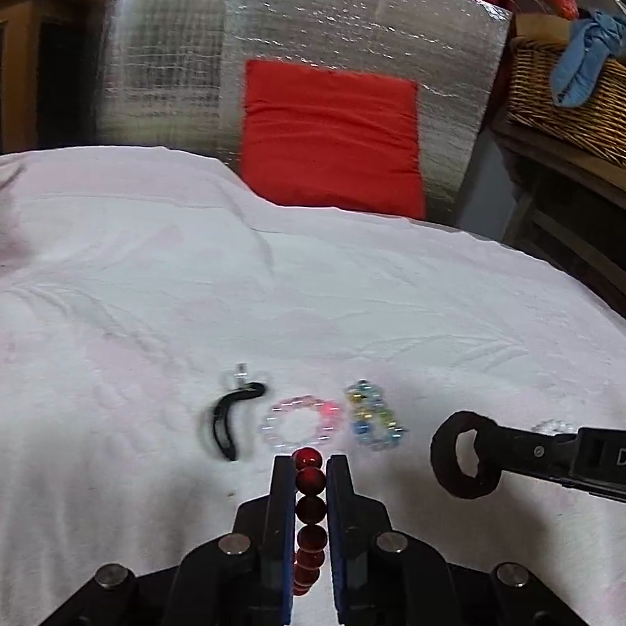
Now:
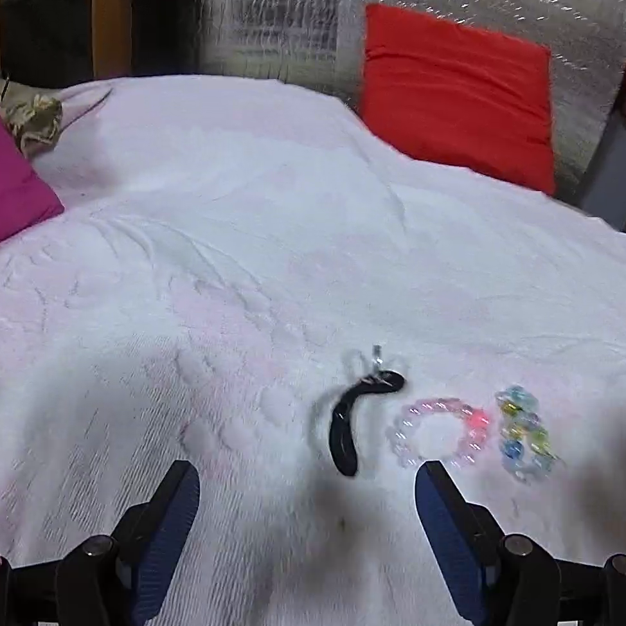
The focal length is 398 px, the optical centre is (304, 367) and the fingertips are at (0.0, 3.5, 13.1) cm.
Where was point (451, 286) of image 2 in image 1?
[308, 312]
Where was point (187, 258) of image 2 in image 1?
[97, 316]
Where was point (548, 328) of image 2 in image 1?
[397, 333]
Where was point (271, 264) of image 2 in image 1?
[161, 314]
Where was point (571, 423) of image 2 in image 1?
[415, 402]
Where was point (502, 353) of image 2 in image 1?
[350, 357]
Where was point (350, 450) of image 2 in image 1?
[230, 443]
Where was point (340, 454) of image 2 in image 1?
[223, 447]
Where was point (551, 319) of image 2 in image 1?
[400, 326]
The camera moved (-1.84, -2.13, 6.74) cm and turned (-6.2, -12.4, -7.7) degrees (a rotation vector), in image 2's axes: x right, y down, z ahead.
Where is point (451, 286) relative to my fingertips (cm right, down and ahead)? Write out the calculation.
Same point in image 1: (308, 312)
Lens distortion: too large to triangulate
Depth by eye ≈ 27.0 cm
Right of the camera ≈ 10.7 cm
Down from the camera ≈ -5.8 cm
Offset = (right, down, depth) − fingertips = (10.7, -5.8, 27.0) − (0.0, 3.5, 13.1) = (10.7, -9.3, 13.9) cm
If I closed now, would that point be between the fingertips? no
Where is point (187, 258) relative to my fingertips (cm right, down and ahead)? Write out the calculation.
Same point in image 1: (97, 316)
Lens distortion: too large to triangulate
Depth by eye ≈ 26.3 cm
Right of the camera ≈ -8.2 cm
Down from the camera ≈ -7.7 cm
Offset = (right, down, depth) − fingertips = (-8.2, -7.7, 26.3) − (0.0, 3.5, 13.1) = (-8.2, -11.2, 13.2) cm
If I closed now, would that point be between the fingertips? no
